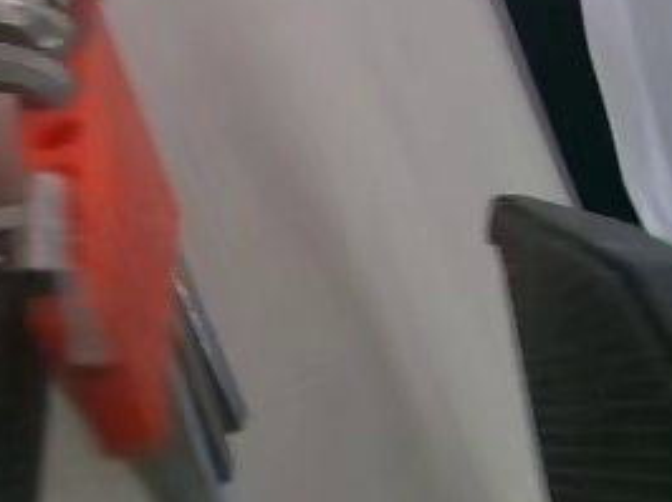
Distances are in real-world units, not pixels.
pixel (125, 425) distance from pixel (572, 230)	4.1 cm
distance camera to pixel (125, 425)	8.3 cm
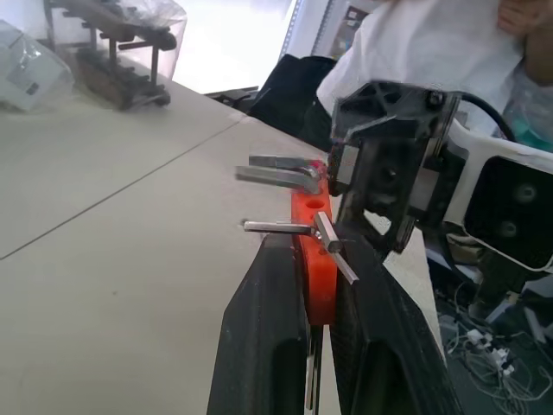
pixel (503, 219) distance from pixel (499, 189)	1.3 cm
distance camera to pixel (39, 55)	40.2 cm
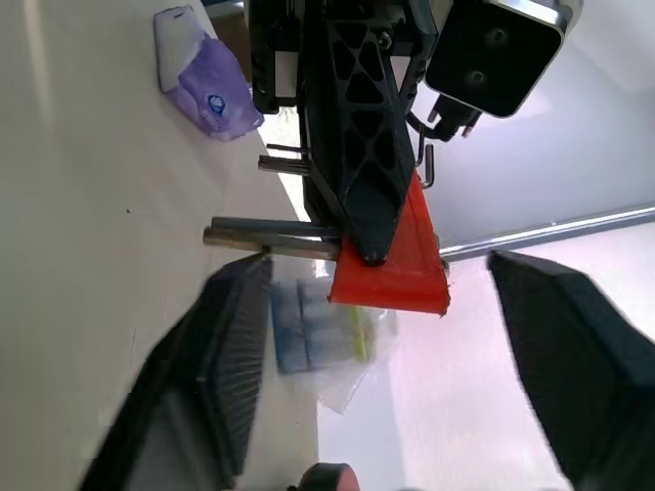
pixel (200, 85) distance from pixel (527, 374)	39.6 cm
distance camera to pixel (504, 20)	13.6 cm
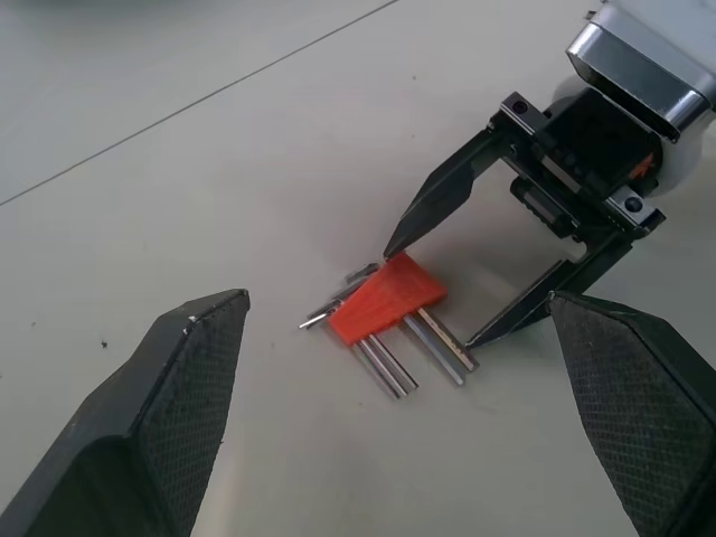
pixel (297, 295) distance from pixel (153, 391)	13.7 cm
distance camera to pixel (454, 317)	19.1 cm
